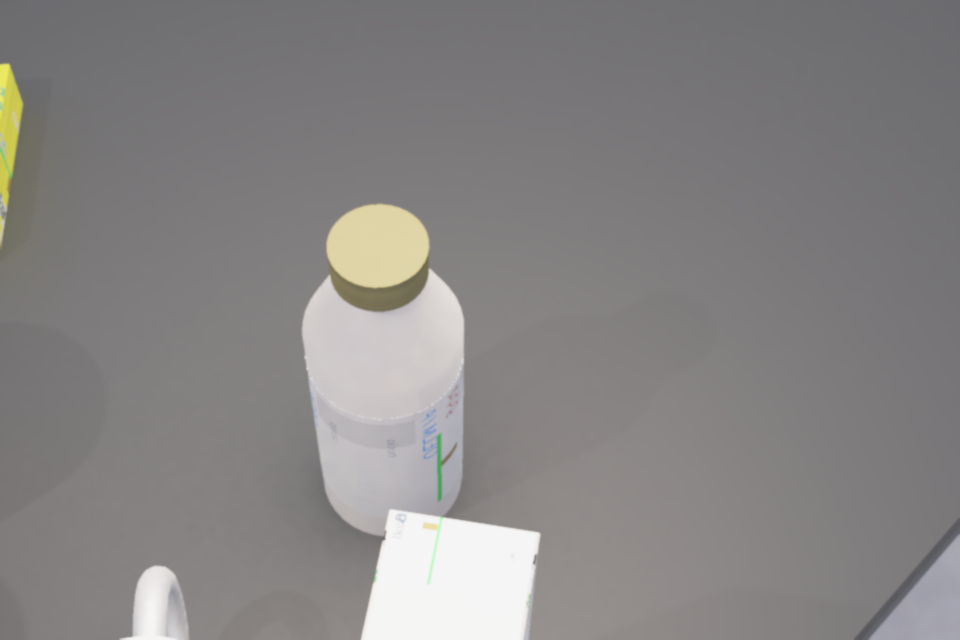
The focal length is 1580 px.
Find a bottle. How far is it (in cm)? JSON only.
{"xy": [385, 372], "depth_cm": 48.3}
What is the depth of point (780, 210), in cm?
65.6
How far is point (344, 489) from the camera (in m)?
0.552
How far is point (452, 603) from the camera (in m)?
0.394
